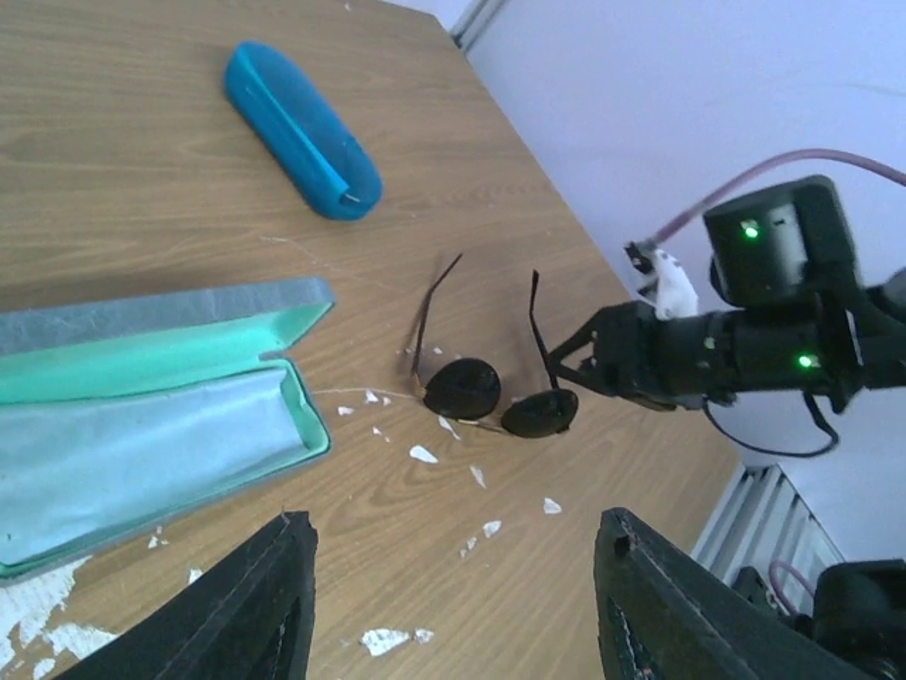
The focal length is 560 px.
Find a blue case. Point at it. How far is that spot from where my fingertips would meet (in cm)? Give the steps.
Where the fingertips would meet: pixel (455, 545), depth ~ 9.5 cm
Blue case: pixel (329, 166), depth ~ 40.7 cm
Forward = object depth - fingertip depth = 40.7 - 9.5 = 31.2 cm
Right of the fingertips ~ -9.0 cm
Down from the fingertips ~ -16.6 cm
Distance = sqrt(forward**2 + right**2 + down**2) = sqrt(31.2**2 + (-9.0)**2 + (-16.6)**2) = 36.5 cm
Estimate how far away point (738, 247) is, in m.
0.32
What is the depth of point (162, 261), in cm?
33.2
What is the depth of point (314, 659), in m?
0.28
